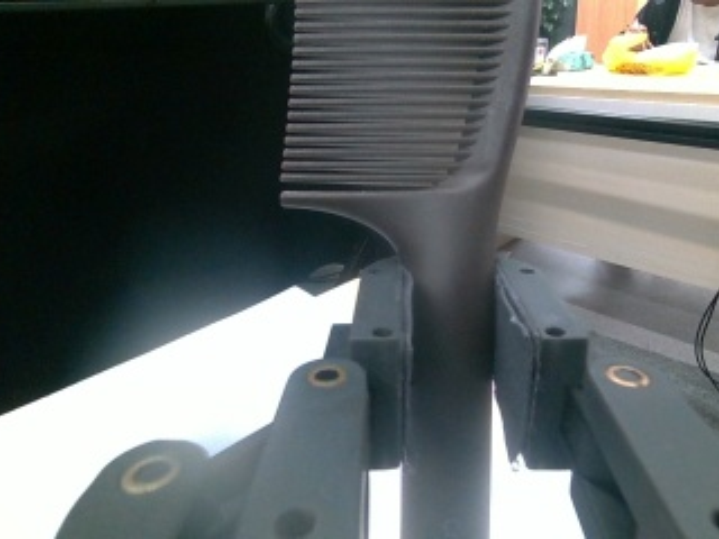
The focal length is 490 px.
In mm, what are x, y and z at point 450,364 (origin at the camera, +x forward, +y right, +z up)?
(84, 16, -17)

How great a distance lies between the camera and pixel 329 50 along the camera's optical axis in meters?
0.083

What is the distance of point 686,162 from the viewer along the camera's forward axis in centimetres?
114.2

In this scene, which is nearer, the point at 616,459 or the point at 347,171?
the point at 616,459

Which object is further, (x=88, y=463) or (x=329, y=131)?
(x=88, y=463)

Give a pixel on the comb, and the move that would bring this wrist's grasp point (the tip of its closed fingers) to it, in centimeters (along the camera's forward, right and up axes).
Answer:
(423,111), offset (-3.2, -0.9, 3.2)

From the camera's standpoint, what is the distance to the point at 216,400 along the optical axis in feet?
1.359

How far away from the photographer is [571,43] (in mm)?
1668

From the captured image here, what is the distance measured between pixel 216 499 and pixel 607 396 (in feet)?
0.170

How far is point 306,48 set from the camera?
3.34 inches

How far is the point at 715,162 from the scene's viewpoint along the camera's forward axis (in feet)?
3.582

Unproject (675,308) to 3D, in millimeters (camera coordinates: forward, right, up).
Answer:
(1510, 1038, -130)

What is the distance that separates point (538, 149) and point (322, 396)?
1.554 meters

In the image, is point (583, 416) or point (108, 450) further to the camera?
point (108, 450)

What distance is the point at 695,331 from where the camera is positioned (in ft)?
4.592

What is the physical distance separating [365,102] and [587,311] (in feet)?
5.576

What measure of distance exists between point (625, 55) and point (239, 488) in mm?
1728

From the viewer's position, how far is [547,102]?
106.3cm
